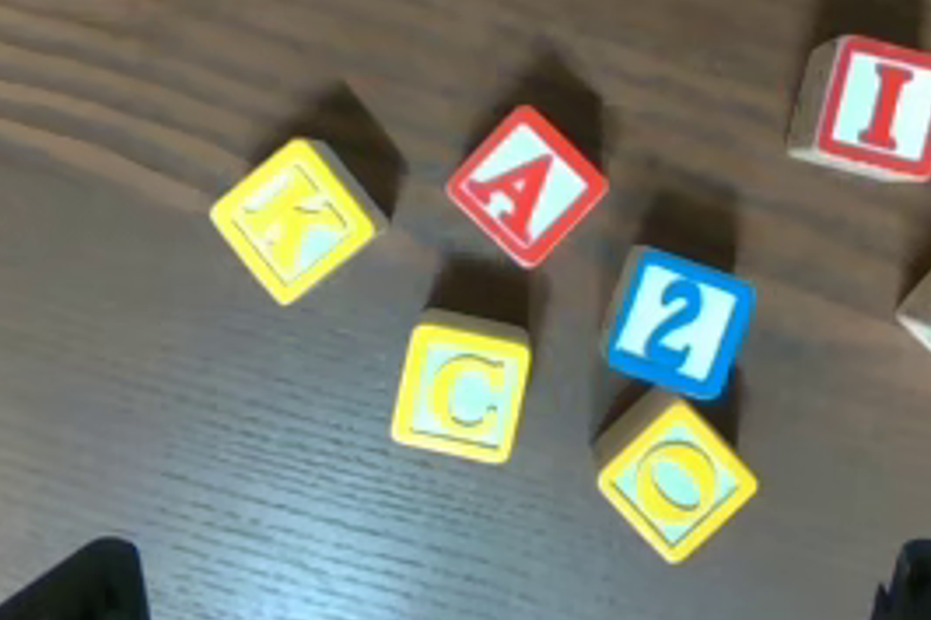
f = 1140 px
- The yellow block at [299, 218] — how wide is it in reality?
- 33 mm
- More than 20 mm wide: is that true of the blue-framed block at [663, 366]?
- yes
